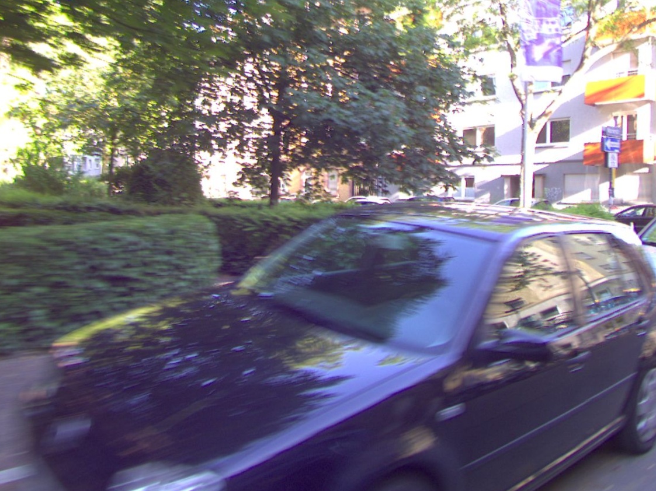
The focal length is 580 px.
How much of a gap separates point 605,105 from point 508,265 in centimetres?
2712

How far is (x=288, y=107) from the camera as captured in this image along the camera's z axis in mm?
10545

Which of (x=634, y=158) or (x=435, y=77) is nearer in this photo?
(x=435, y=77)

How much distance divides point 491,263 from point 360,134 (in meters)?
6.82

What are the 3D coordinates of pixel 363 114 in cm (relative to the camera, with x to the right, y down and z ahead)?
(60, -214, 972)

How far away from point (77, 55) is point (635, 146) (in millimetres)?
24884

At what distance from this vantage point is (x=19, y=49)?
7408 mm

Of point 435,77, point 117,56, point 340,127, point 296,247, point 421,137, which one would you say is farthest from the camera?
point 421,137

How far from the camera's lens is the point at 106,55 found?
747 centimetres

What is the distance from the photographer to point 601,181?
92.4 ft

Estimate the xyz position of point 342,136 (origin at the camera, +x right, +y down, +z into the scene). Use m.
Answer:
(0.27, -1.95, 10.67)

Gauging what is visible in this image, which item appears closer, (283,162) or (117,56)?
(117,56)

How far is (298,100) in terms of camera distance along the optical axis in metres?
9.89

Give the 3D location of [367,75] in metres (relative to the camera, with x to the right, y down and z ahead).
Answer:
(0.85, -3.57, 12.43)

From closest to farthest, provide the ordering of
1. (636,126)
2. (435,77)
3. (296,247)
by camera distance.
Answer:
(296,247) < (435,77) < (636,126)

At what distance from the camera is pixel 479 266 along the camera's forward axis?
4.25 metres

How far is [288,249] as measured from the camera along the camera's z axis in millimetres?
3474

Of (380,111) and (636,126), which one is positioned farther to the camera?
(636,126)

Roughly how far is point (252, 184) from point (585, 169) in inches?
699

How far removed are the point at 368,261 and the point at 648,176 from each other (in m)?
26.8

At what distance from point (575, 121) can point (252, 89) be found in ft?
69.3

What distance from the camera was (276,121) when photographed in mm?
14324

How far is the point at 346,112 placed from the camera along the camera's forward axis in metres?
10.7
